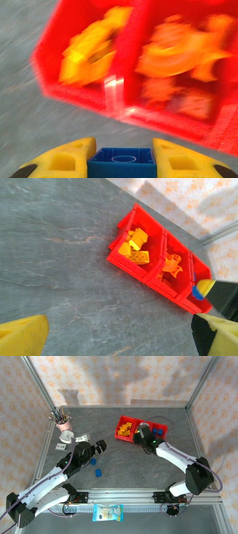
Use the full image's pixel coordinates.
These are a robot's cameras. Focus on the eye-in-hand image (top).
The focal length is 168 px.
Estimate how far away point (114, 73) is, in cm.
17.7
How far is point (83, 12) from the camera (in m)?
0.274
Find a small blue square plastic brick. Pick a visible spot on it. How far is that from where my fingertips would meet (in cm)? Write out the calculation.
Where the fingertips would meet: pixel (124, 146), depth ≈ 9.3 cm
Small blue square plastic brick: pixel (121, 167), depth ≈ 6.5 cm
Ahead = object depth - fingertip depth = 6.5 - 9.3 = -2.8 cm
Right of the fingertips ≈ -0.1 cm
Down from the fingertips ≈ -0.3 cm
Distance = √(ahead² + right² + down²) = √((-2.8)² + (-0.1)² + (-0.3)²) = 2.8 cm
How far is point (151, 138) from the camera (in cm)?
22.1
